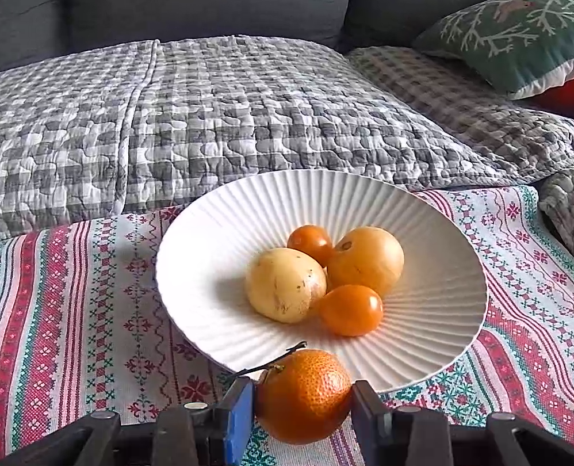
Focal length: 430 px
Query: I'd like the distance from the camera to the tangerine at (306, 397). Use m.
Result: Estimated at 0.134 m.
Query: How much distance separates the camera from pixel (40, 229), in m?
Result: 0.327 m, roughly.
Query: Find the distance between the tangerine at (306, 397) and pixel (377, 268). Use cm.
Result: Around 13.6 cm, point to point.
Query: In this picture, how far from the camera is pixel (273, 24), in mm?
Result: 751 mm.
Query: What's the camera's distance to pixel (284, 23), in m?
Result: Estimated at 0.755 m.
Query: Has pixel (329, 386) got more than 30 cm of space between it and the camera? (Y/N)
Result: N
